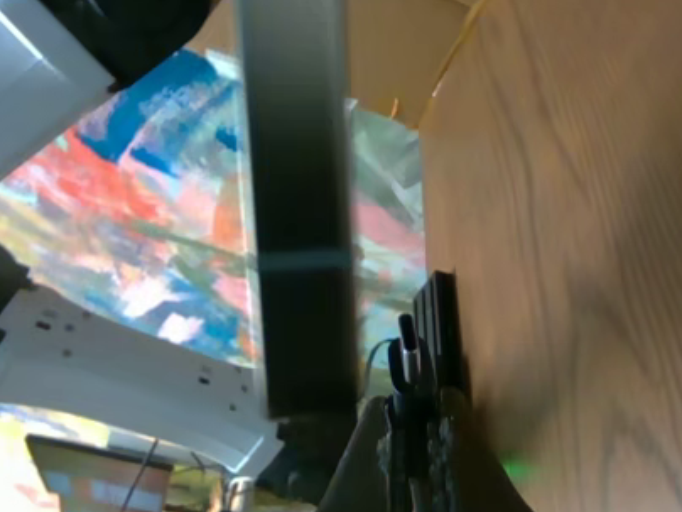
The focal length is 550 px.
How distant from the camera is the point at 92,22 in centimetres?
26.9

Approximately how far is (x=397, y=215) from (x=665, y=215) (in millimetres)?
738

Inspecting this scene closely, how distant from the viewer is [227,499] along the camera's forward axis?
1.530 metres

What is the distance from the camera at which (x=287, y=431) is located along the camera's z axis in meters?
0.412

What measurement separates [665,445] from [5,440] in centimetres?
229.1

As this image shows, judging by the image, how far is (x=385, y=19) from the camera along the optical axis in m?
0.749

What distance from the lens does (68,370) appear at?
0.390m

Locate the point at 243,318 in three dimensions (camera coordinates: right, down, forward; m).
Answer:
(-0.223, 0.146, 1.327)

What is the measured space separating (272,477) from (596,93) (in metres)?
0.380

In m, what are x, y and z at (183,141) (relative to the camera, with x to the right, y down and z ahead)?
(-0.264, -0.195, 0.955)

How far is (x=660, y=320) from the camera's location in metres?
0.289

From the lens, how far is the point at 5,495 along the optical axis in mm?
2451

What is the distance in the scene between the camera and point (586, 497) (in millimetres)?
312

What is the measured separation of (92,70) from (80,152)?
794 mm

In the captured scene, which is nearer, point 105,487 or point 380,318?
point 380,318

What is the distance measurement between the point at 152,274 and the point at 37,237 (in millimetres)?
228

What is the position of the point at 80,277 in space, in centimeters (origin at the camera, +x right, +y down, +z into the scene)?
(-56.1, 4.7, 125.5)

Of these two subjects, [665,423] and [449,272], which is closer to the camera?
[665,423]

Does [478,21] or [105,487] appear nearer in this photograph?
[478,21]

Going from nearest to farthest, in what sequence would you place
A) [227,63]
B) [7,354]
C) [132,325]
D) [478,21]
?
[7,354] < [478,21] < [227,63] < [132,325]

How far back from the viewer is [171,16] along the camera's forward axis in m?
0.270

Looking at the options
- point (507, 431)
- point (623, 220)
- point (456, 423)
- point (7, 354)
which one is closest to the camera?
point (456, 423)

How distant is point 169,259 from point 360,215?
1.388 feet
